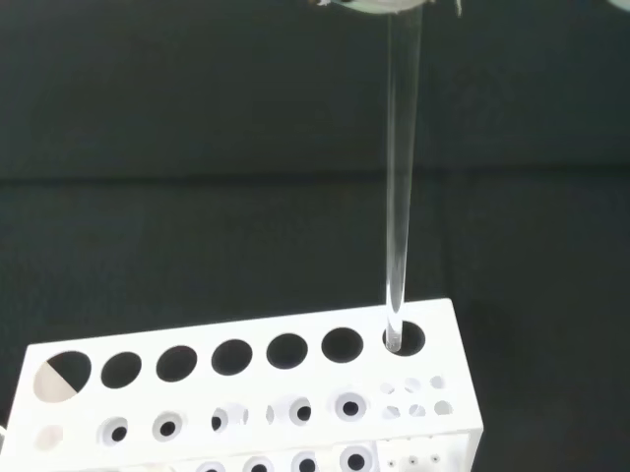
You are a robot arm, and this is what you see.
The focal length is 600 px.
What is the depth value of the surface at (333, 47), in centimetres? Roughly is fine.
62

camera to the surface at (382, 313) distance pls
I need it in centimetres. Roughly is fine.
32

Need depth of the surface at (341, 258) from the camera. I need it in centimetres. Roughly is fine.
45

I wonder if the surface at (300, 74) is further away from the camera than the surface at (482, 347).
Yes

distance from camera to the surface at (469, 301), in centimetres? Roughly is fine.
42

